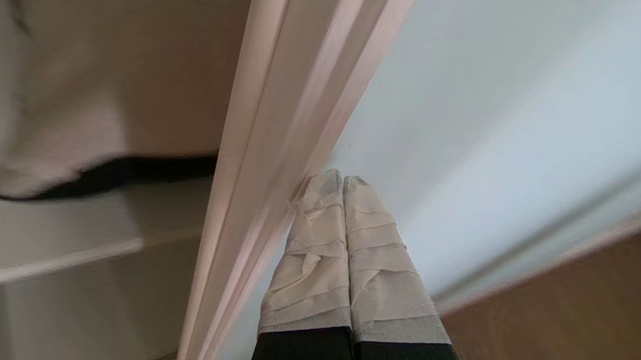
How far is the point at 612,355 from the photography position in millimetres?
1209

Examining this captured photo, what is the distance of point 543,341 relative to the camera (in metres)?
1.155

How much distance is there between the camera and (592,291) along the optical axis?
51.54 inches

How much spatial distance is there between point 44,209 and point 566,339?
50.94 inches

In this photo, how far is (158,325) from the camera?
0.766 m

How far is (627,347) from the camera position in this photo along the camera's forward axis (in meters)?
1.247

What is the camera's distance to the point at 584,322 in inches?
48.91

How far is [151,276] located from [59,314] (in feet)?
0.545

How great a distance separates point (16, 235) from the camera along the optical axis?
1.066 ft

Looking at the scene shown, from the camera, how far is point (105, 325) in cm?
73.5

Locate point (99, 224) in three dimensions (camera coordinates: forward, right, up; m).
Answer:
(0.353, -0.187, -0.037)

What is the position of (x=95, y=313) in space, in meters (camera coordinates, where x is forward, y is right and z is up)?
(0.740, -0.404, -0.240)

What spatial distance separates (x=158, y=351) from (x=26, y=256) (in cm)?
49.5

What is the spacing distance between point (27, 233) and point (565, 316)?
1331 millimetres
